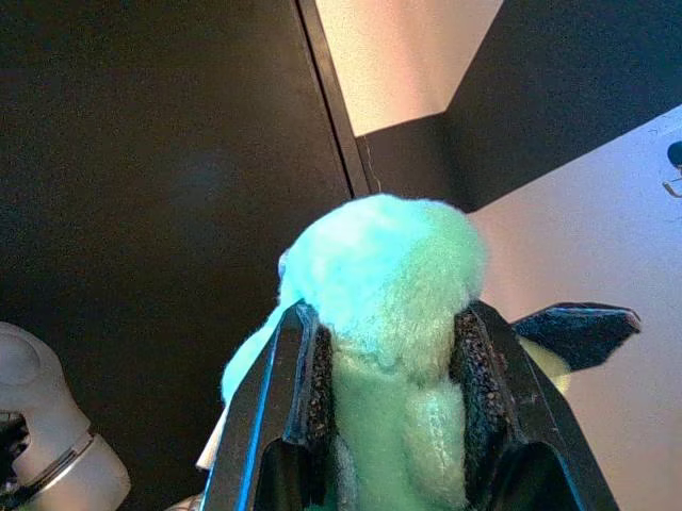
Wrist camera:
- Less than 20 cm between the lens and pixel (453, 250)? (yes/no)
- yes
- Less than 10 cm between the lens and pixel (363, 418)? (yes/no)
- yes
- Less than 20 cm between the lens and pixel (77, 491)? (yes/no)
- no
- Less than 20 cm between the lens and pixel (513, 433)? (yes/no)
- yes
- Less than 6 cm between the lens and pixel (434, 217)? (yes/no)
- no
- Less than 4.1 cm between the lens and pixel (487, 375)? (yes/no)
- no
